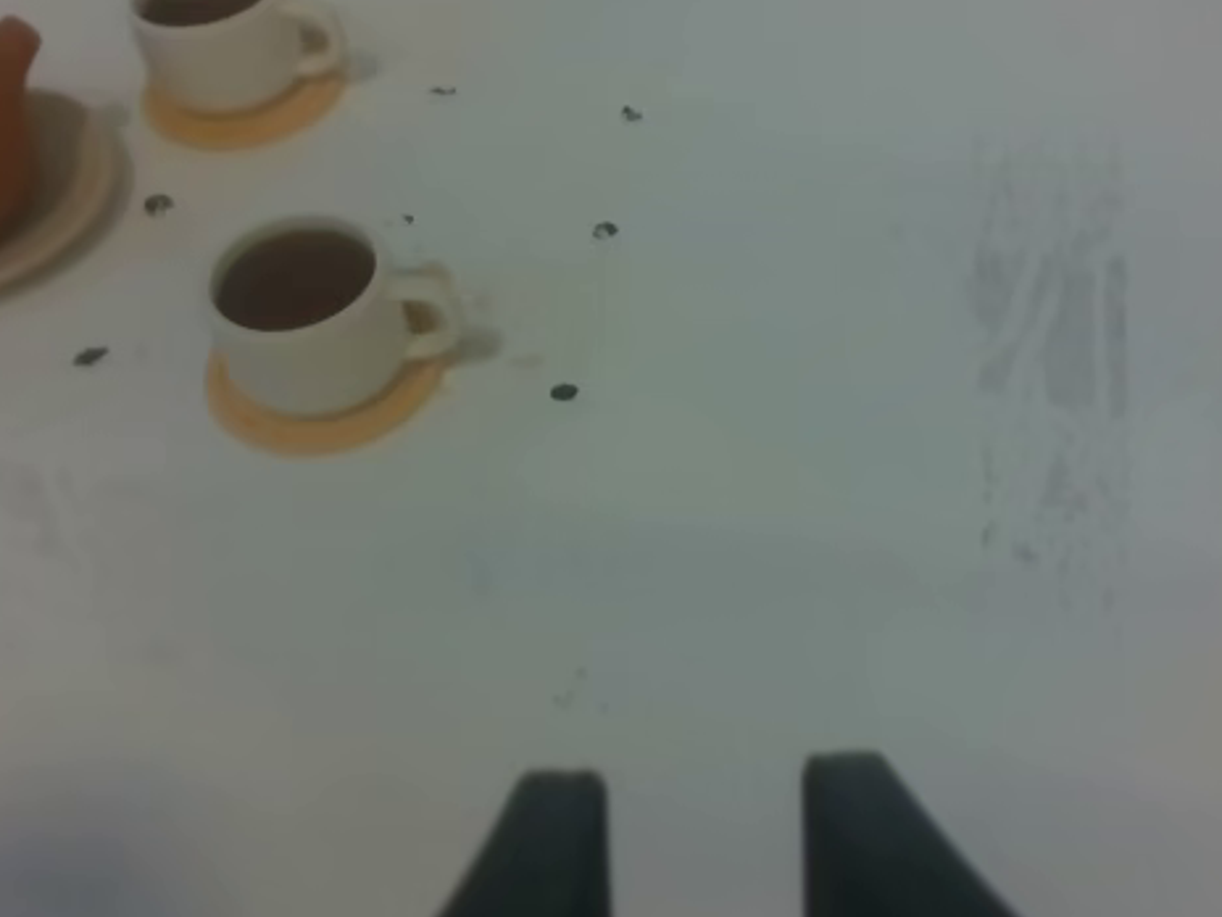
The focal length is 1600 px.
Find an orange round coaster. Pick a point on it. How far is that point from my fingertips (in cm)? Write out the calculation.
Where the fingertips would meet: pixel (668, 825), depth ≈ 12.0 cm
Orange round coaster: pixel (251, 130), depth ≈ 57.4 cm
Ahead = object depth − fingertip depth = 57.4 − 12.0 = 45.4 cm
Right of the fingertips ≈ -13.9 cm
Down from the fingertips ≈ -13.5 cm
Distance = √(ahead² + right² + down²) = √(45.4² + (-13.9)² + (-13.5)²) = 49.4 cm
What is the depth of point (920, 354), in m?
0.478
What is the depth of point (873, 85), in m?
0.567
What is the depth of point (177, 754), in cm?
41.0
